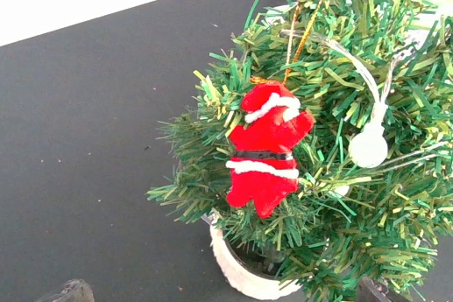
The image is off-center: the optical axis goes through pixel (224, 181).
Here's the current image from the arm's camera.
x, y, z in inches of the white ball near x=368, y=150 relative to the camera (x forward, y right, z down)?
(5.5, 2.3, -0.5)
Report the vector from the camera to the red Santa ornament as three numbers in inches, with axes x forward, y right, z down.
(5.7, 0.7, -0.1)
